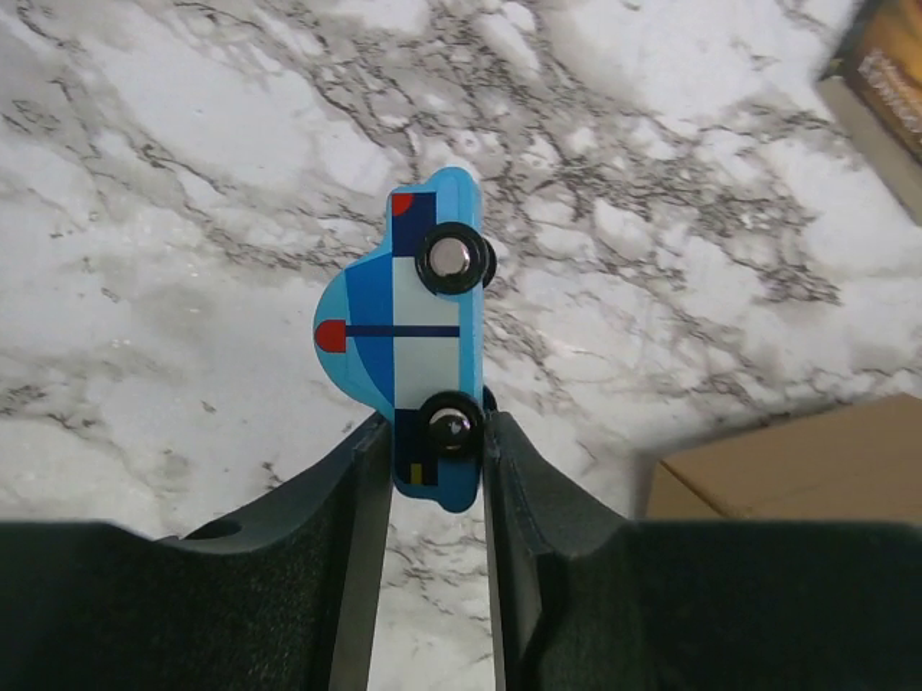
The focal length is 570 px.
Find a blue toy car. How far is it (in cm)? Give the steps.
Location: (398, 320)
Opposite edges: (392, 474), (413, 187)
Size in the image = √((413 - 392)² + (474 - 187)²) = 288 px
Physical size ≈ 6.9 cm
Distance = focal length · physical size / size in the image = 570 · 6.9 / 288 = 13.7 cm
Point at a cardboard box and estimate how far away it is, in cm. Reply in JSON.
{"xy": [846, 464], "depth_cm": 24.6}
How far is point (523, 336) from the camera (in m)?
0.267
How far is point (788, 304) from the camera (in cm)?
32.8
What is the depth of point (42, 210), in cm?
19.6
